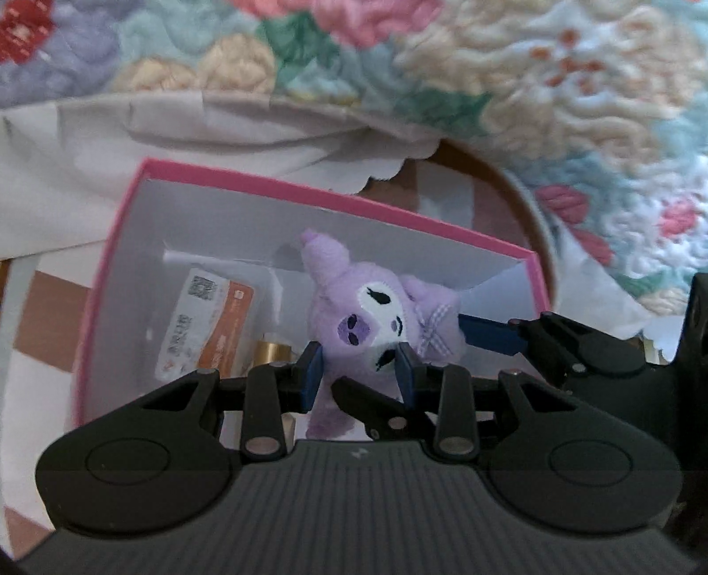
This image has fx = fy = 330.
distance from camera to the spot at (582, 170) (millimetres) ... 165
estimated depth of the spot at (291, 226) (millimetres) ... 199
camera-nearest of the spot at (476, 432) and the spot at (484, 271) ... spot at (476, 432)
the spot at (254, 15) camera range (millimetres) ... 138
